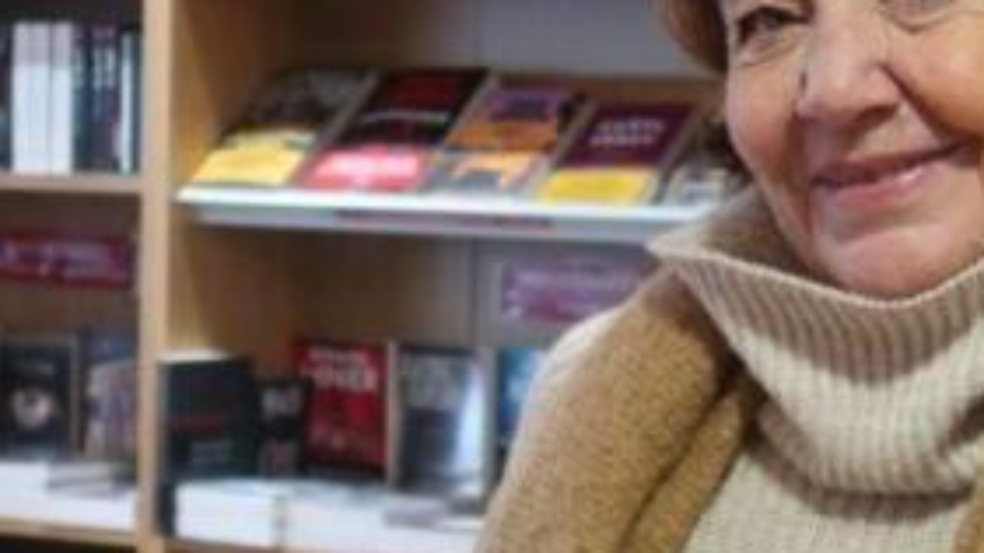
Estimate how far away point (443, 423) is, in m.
4.219
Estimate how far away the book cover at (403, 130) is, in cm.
403.5
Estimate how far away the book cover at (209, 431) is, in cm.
410.5
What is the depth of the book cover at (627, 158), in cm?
388.5
